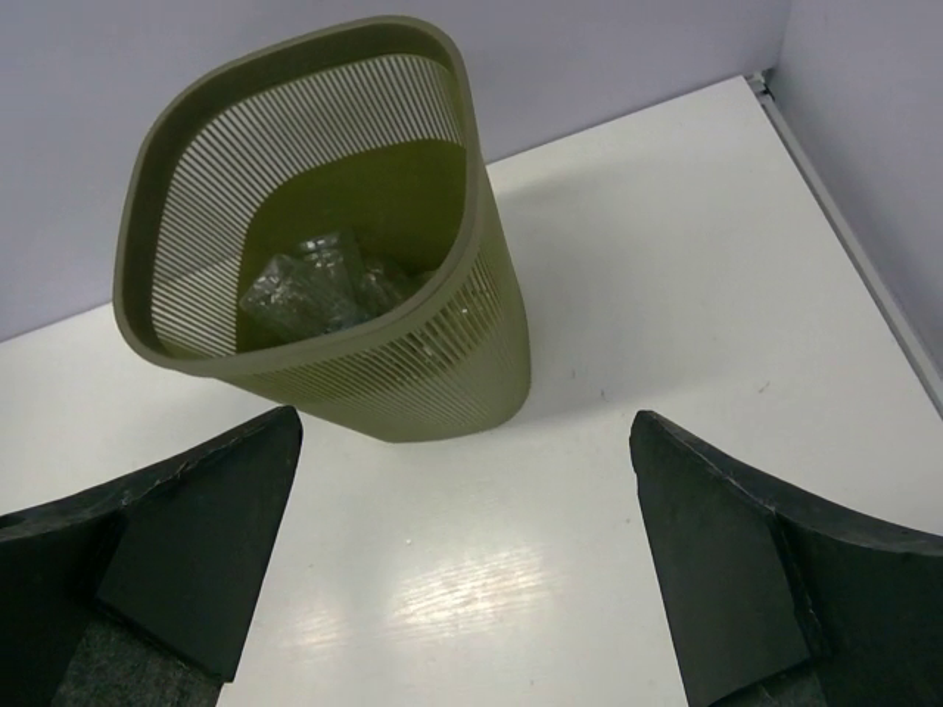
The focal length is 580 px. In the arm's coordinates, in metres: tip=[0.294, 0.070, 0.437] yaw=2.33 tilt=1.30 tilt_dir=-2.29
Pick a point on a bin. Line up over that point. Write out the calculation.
Bin: pixel (335, 128)
Going straight down, the gripper lands at: (616, 551)
Gap right in the image ≈ -0.181 m
Gap up in the image ≈ 0.316 m
Image right, in the arm's axes = (cos(yaw), sin(yaw)) = (cos(2.33), sin(2.33)) = (-0.688, 0.725)
Image up, in the arm's axes = (-sin(yaw), cos(yaw)) = (-0.725, -0.688)
Move = gap right × image right + gap up × image up = -0.181 × (-0.688, 0.725) + 0.316 × (-0.725, -0.688) = (-0.105, -0.349) m
New position = tip + move = (0.294, 0.070) + (-0.105, -0.349) = (0.189, -0.279) m
Length of the move = √((-0.105)² + (-0.349)²) = 0.364 m
Lined up already (within 0.02 m)? 0.364 ≥ 0.02, so no
